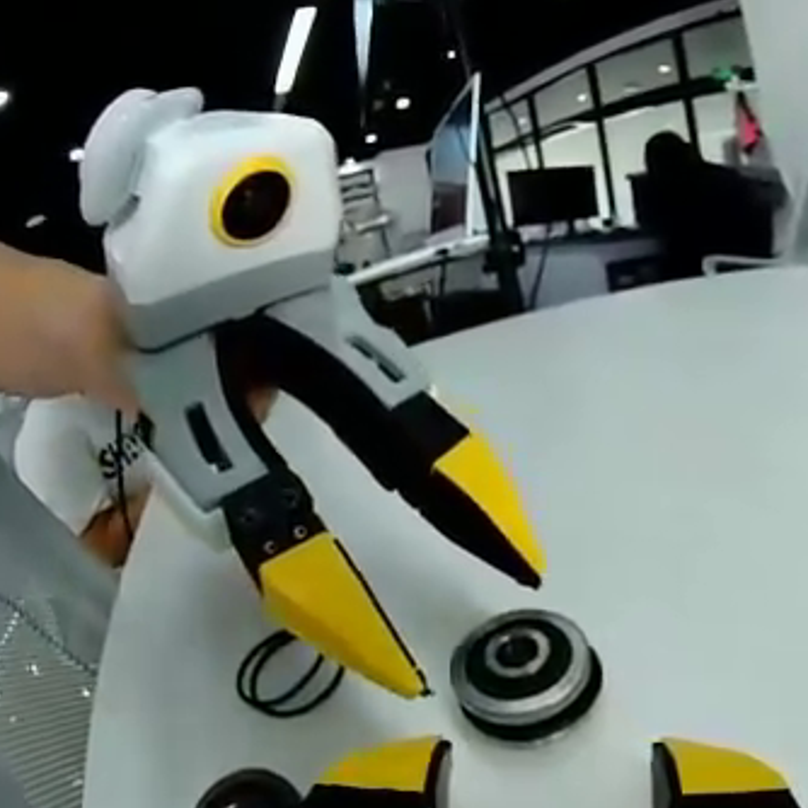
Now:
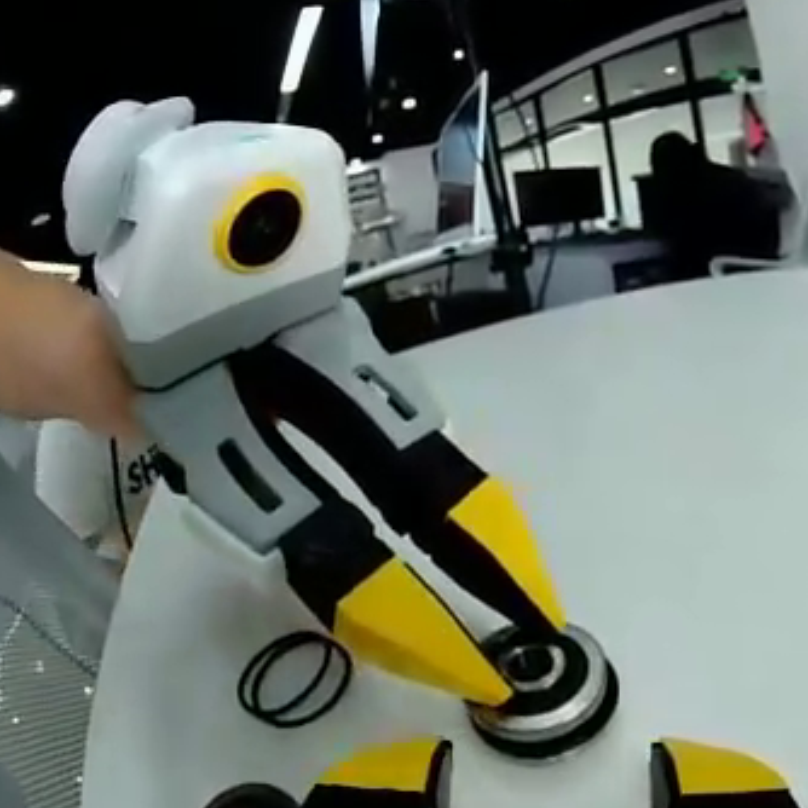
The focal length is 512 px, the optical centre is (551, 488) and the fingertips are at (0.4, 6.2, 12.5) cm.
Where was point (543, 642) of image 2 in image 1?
[528, 628]
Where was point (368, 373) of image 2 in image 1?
[359, 342]
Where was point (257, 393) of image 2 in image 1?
[247, 361]
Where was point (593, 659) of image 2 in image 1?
[577, 646]
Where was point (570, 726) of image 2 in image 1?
[554, 710]
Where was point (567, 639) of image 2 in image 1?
[551, 626]
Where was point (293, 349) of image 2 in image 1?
[285, 319]
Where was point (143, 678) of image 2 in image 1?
[144, 670]
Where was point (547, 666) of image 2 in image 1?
[533, 653]
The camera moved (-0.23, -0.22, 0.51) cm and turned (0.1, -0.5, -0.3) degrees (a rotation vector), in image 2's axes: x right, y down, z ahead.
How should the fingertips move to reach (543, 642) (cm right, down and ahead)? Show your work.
Match in image 1: (528, 628)
Lens distortion: too large to triangulate
Depth by eye ≈ 14.2 cm
Right of the camera = (x − centre x) × depth / focal length = (543 − 551) × 14.2 / 512 = -0.2 cm
Down from the camera = (y − centre y) × depth / focal length = (642 − 488) × 14.2 / 512 = 4.3 cm
From the fingertips = (right, down, depth) − fingertips = (-0.2, 4.3, 14.2) − (0.4, 6.2, 12.5) = (-0.6, -1.9, 1.7) cm
Is that point where the fingertips would close? no
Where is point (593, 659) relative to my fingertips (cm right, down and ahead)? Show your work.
Match in image 1: (577, 646)
Lens distortion: too large to triangulate
Depth by eye ≈ 13.5 cm
Right of the camera ≈ 1.2 cm
Down from the camera ≈ 4.7 cm
From the fingertips = (right, down, depth) − fingertips = (1.2, 4.7, 13.5) − (0.4, 6.2, 12.5) = (0.8, -1.5, 1.0) cm
Is that point where the fingertips would close? maybe
